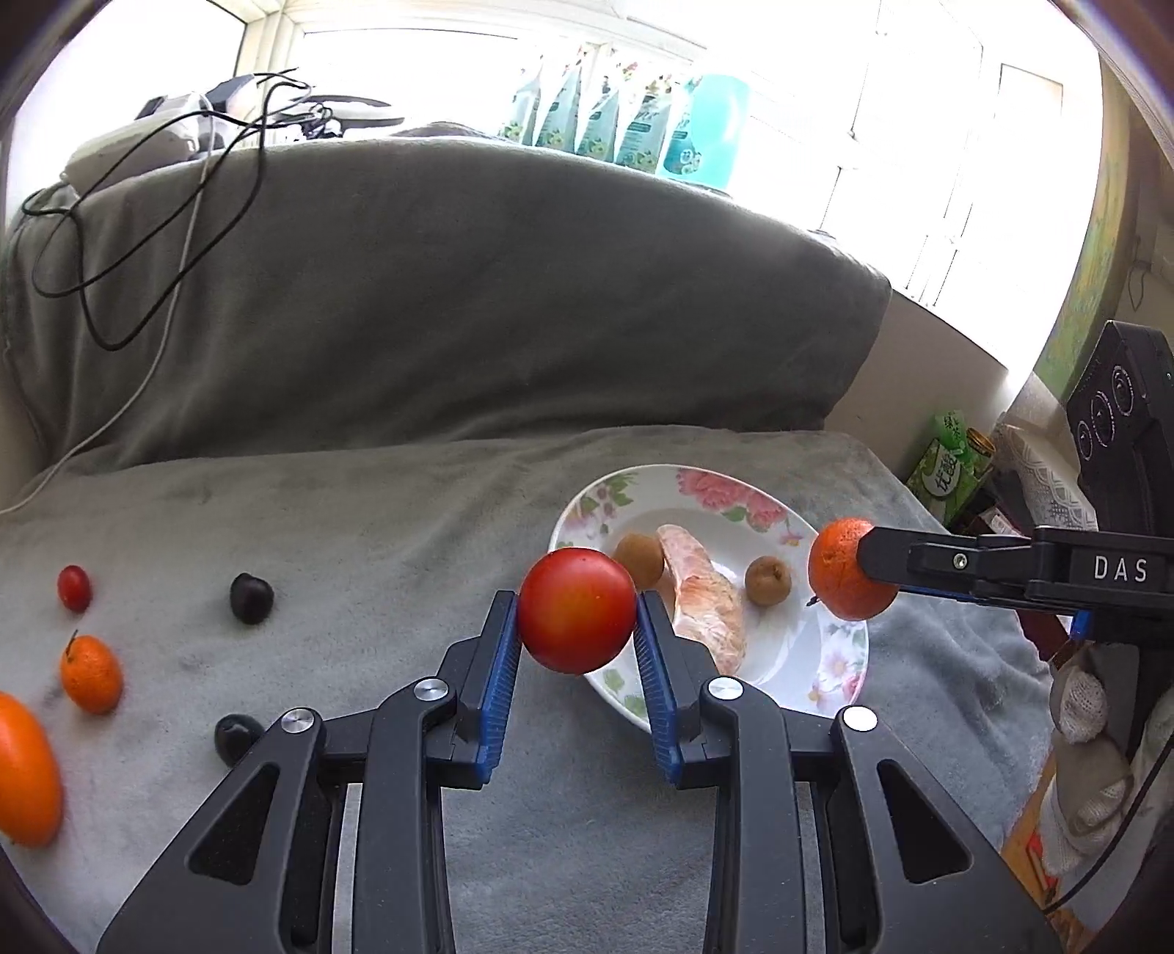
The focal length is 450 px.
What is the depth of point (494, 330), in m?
0.290
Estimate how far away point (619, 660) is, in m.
0.186
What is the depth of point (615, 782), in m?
0.156
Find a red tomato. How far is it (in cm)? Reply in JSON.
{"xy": [577, 601], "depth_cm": 10.6}
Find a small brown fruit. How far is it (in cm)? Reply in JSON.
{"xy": [768, 577], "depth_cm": 23.0}
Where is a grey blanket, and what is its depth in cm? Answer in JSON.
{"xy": [385, 551], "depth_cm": 21.9}
